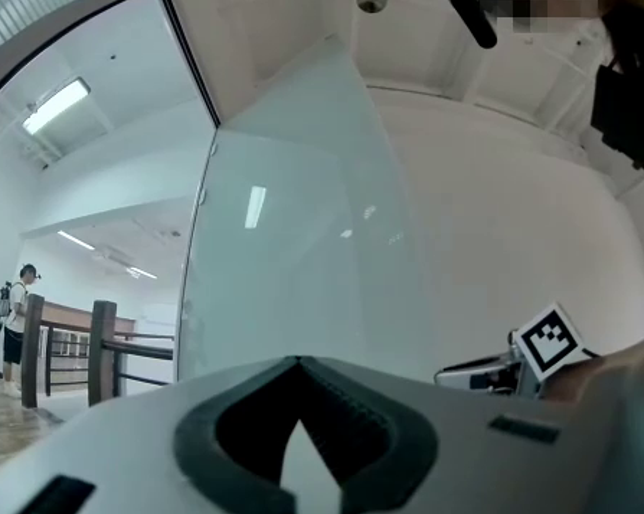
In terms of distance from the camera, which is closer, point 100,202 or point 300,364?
point 300,364

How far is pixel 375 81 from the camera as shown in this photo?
203.5cm

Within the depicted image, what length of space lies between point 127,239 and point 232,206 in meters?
2.941

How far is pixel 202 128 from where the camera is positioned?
5.923 ft

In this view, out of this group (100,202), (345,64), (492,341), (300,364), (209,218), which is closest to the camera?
(300,364)

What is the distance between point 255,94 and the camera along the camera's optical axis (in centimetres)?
98.6

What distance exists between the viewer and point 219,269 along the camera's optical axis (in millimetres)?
738

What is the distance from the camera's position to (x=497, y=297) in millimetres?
1167

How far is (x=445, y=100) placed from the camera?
198.7cm

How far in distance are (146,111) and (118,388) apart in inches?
119.64

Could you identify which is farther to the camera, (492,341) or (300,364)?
(492,341)

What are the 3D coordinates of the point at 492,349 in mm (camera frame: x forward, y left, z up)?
(1077, -1010, -547)

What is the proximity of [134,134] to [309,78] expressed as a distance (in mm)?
2542

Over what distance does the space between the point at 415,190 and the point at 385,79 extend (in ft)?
5.668

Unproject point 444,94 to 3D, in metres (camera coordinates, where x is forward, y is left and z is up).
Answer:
(2.051, -1.502, 1.908)

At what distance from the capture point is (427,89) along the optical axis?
2045 mm

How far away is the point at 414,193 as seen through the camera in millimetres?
1385

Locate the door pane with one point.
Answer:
[287, 244]
